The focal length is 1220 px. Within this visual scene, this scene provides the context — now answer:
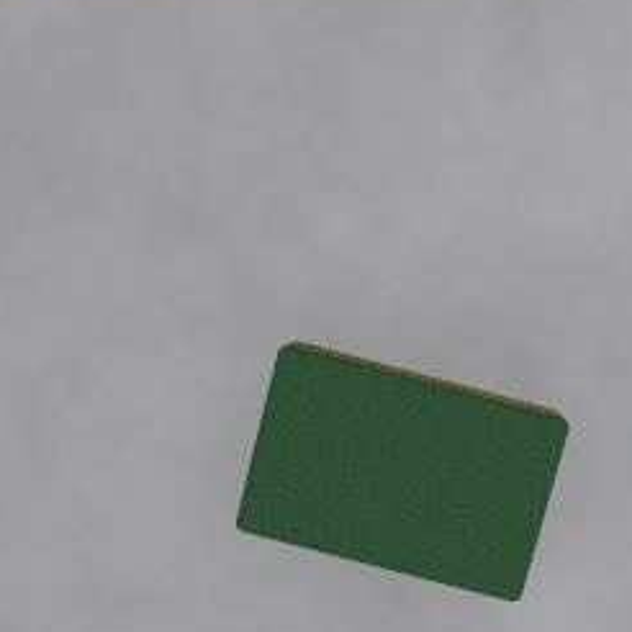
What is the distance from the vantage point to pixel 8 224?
41.4 centimetres

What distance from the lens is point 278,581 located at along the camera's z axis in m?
0.410

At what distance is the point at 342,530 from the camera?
38.1 cm

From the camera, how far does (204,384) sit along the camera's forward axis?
0.410m

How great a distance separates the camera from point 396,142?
400 millimetres
